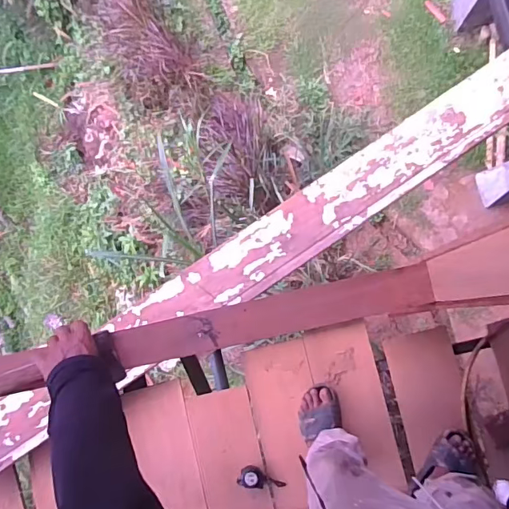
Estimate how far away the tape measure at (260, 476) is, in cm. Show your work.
Edges: (236, 481), (286, 483)
Physical size ≈ 14.8 cm
Apparent size = √((286 − 236)² + (483 − 481)²) = 50 px
Focal length ≈ 460 px
Distance = focal length × physical size / apparent size = 460 × 14.8 / 50 = 136.2 cm
